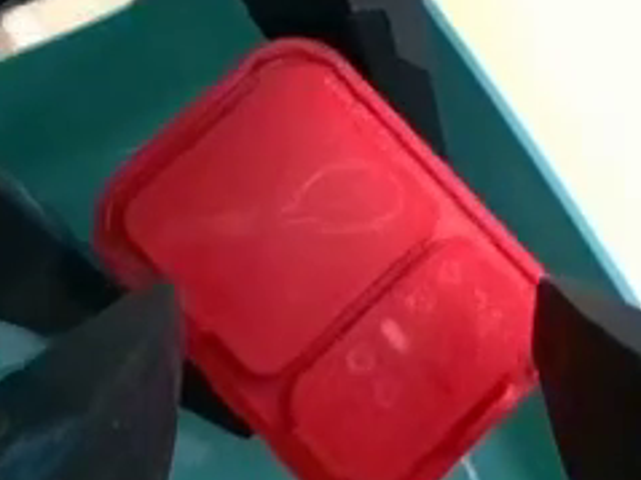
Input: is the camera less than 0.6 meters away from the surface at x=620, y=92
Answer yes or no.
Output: Yes.
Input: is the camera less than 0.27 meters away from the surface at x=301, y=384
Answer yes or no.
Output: Yes.
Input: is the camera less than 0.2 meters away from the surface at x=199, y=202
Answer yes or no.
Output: Yes.
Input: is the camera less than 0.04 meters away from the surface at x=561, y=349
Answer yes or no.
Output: No.
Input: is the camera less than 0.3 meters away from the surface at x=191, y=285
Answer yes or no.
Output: Yes.
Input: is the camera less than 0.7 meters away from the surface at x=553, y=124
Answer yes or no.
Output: Yes.
